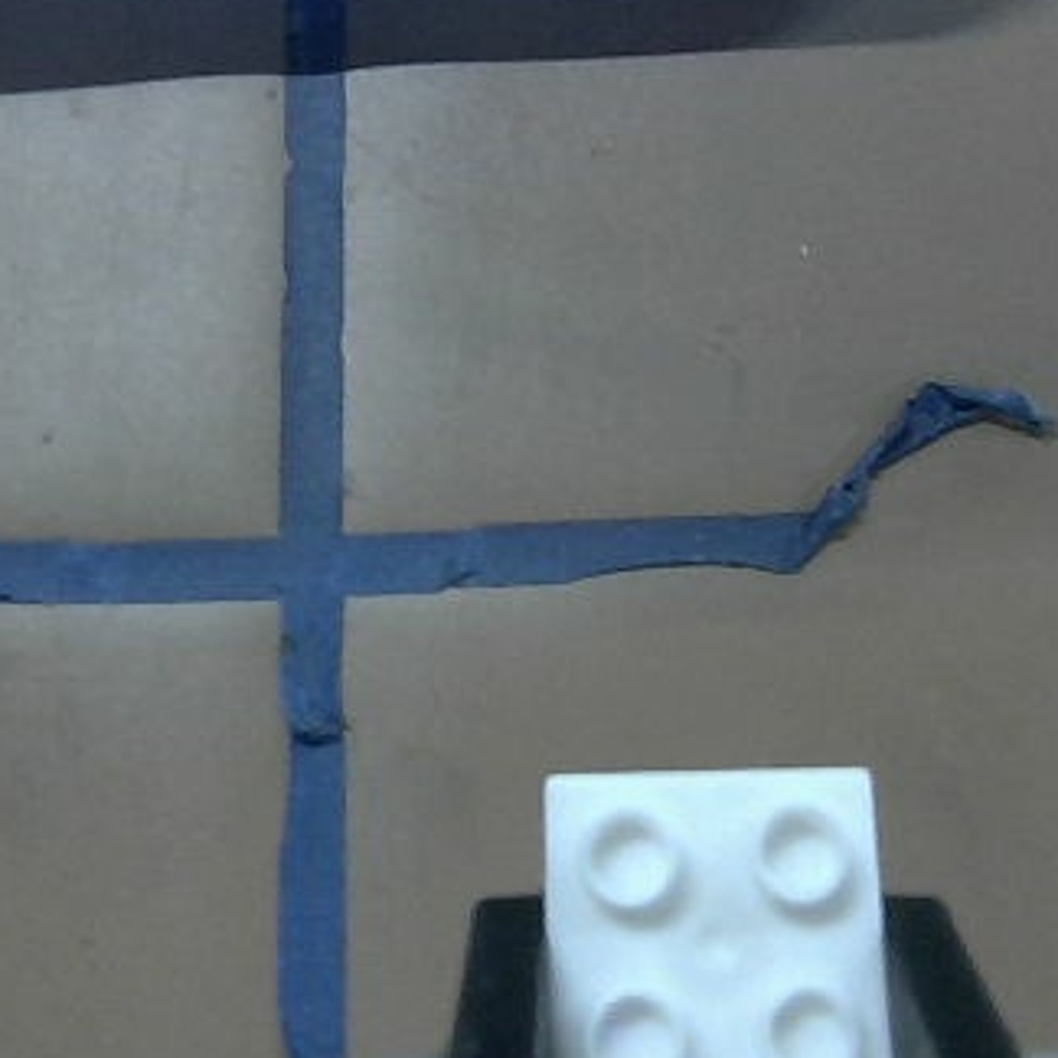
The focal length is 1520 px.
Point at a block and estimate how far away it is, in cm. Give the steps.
Pixel: (716, 971)
Edges: (549, 954), (882, 946)
Apparent size = √((882 − 549)² + (954 − 946)²) = 333 px
Actual size ≈ 3.2 cm
Distance = focal length × actual size / apparent size = 1520 × 3.2 / 333 = 14.6 cm
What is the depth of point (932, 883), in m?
0.228
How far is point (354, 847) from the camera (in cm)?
22.8
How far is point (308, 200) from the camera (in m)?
0.257
